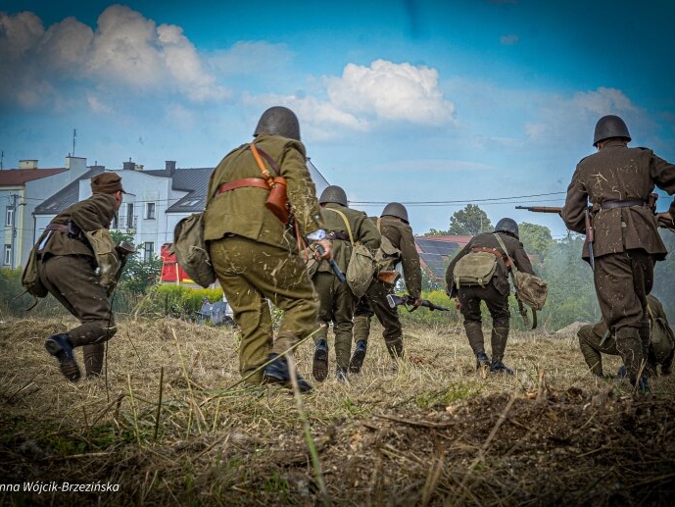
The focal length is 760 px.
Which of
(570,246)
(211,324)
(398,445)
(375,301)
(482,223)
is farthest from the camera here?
(482,223)

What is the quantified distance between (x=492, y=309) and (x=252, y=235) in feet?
15.3

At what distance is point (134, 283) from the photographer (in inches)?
843

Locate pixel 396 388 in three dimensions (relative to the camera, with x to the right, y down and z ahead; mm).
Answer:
(399, 919, 5163)

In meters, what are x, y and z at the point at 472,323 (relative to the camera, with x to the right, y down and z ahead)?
(1.58, 0.81, 8.88)

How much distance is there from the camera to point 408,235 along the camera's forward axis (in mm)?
8912

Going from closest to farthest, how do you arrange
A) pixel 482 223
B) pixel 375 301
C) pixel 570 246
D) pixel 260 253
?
pixel 260 253 → pixel 375 301 → pixel 570 246 → pixel 482 223

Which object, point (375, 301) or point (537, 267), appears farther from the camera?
point (537, 267)

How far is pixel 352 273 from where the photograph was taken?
7.58m

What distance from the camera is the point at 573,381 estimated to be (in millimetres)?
6685

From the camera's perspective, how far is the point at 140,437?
3.59 m

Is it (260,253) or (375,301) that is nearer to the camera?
(260,253)

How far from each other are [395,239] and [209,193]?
3883 mm

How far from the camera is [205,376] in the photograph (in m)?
6.43

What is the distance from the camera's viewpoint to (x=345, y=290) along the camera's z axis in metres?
7.76

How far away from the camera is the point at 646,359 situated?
19.6 ft

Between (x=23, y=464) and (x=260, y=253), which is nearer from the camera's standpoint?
(x=23, y=464)

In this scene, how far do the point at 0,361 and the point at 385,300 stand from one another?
4191 millimetres

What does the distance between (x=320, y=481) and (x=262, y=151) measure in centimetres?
323

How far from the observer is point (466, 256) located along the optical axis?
29.0 feet

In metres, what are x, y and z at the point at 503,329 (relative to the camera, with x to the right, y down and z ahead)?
(1.89, 0.86, 8.67)

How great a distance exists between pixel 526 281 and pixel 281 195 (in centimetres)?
434

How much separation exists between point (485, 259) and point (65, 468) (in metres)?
6.14
